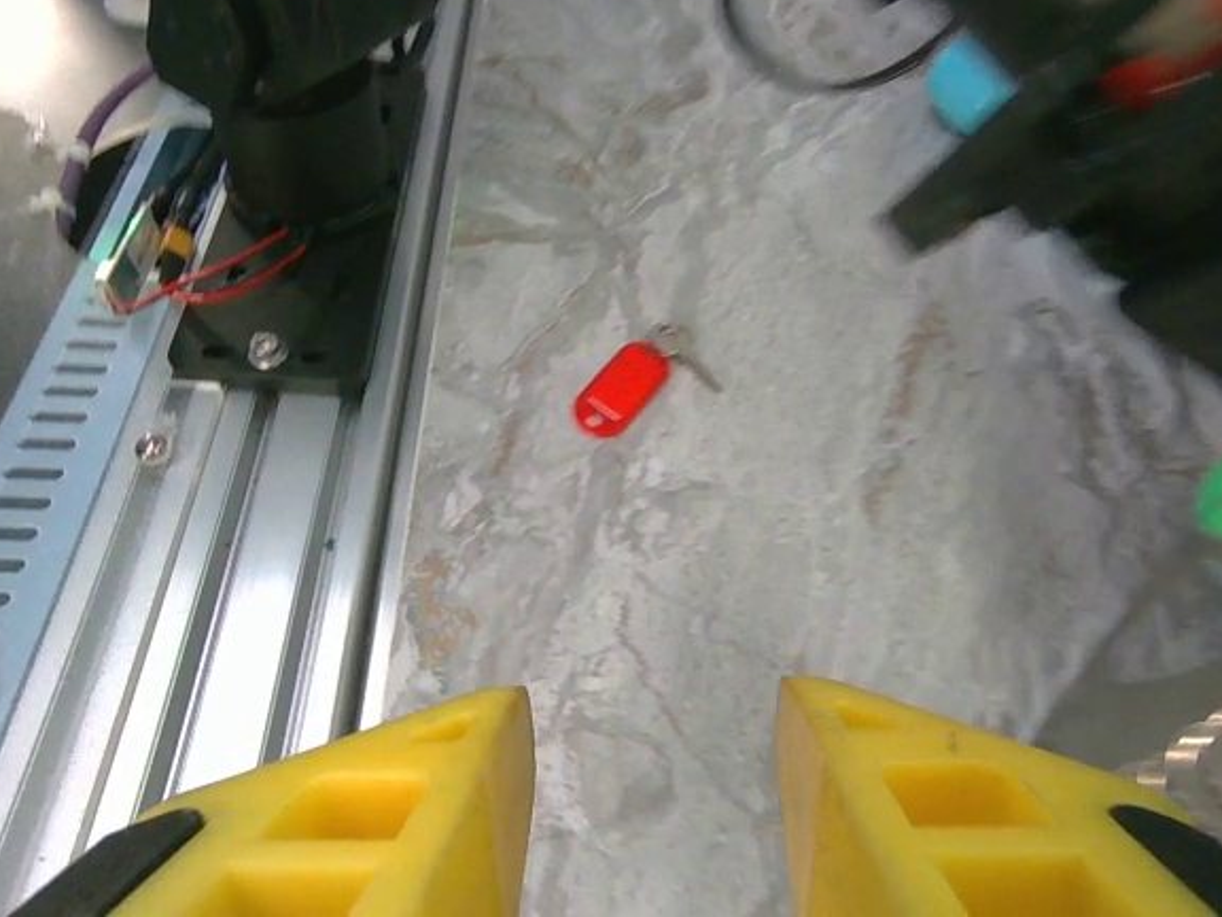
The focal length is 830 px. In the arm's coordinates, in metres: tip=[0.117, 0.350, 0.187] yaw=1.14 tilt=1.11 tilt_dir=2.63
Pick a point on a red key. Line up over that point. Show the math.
Red key: pixel (620, 387)
Going straight down, the gripper lands at: (565, 911)
Offset right in the picture: about 0.013 m
Offset up in the picture: about 0.172 m
Picture right, in the arm's axes = (cos(yaw), sin(yaw)) = (cos(1.14), sin(1.14)) = (0.418, 0.909)
Picture up, in the arm's axes = (-sin(yaw), cos(yaw)) = (-0.909, 0.418)
Move = offset right * picture right + offset up * picture up = 0.013 * (0.418, 0.909) + 0.172 * (-0.909, 0.418) = (-0.151, 0.084) m
New position = tip + move = (0.117, 0.350) + (-0.151, 0.084) = (-0.034, 0.434) m
Distance to move = sqrt((-0.151)^2 + 0.084^2) = 0.173 m
Lined up before moving (within 0.02 m)? 0.173 >= 0.02, so no
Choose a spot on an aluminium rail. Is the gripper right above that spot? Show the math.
Aluminium rail: pixel (221, 557)
Going straight down, the gripper lands at: (565, 911)
Offset right in the picture: about -0.115 m
Offset up in the picture: about 0.098 m
Picture right, in the arm's axes = (cos(yaw), sin(yaw)) = (cos(1.14), sin(1.14)) = (0.418, 0.909)
Picture up, in the arm's axes = (-sin(yaw), cos(yaw)) = (-0.909, 0.418)
Move = offset right * picture right + offset up * picture up = -0.115 * (0.418, 0.909) + 0.098 * (-0.909, 0.418) = (-0.137, -0.064) m
New position = tip + move = (0.117, 0.350) + (-0.137, -0.064) = (-0.020, 0.286) m
Distance to move = sqrt((-0.137)^2 + (-0.064)^2) = 0.151 m
Lined up (within 0.02 m)? 0.151 >= 0.02, so no
